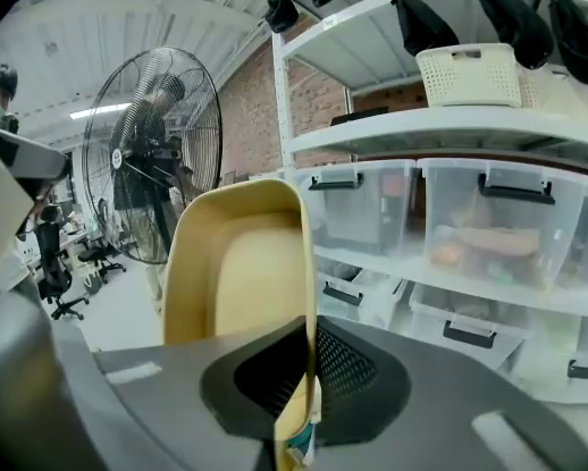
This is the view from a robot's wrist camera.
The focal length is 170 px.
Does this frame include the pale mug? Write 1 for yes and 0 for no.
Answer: 0
At which pixel can you see any container, and how far away, in centimetres?
Answer: (237,278), 16 centimeters
